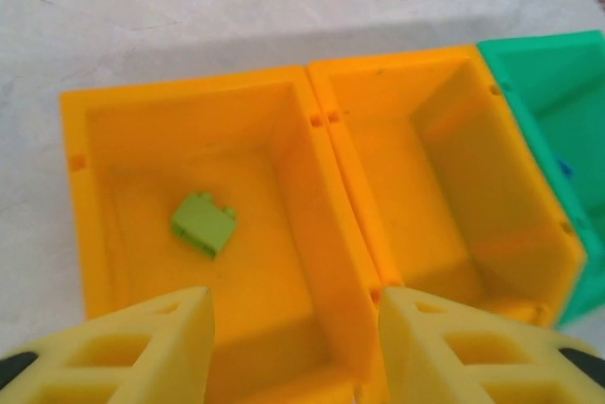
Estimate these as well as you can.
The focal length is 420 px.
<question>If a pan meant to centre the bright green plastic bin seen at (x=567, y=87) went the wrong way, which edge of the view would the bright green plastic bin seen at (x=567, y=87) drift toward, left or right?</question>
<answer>right</answer>
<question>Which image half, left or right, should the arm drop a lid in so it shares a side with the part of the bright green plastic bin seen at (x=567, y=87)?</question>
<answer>right</answer>
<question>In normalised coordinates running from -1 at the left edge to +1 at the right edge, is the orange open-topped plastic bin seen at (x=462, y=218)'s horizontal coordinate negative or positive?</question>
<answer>positive</answer>
